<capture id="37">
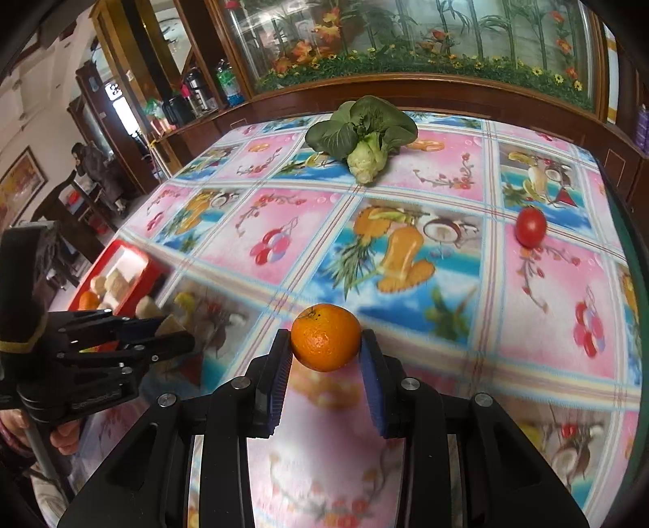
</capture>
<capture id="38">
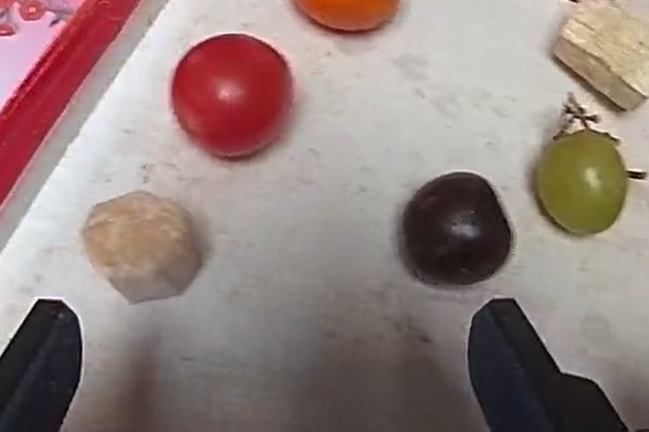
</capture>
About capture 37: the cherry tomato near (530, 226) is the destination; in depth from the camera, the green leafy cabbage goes closer
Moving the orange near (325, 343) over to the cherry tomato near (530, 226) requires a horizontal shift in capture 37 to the right.
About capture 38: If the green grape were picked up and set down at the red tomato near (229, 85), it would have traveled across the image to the left.
